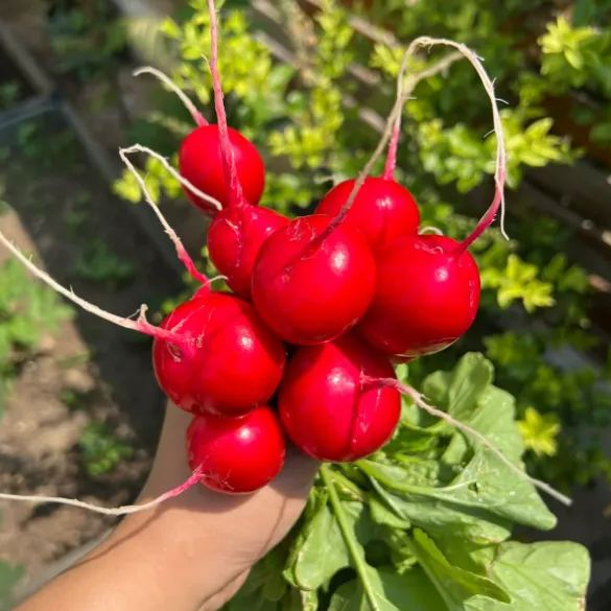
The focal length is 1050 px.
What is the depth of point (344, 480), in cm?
37.2
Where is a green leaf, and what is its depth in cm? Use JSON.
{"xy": [539, 577], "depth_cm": 36.5}
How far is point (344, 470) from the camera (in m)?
0.38
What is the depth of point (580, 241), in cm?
48.2
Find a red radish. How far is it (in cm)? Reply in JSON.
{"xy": [218, 356], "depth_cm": 29.0}
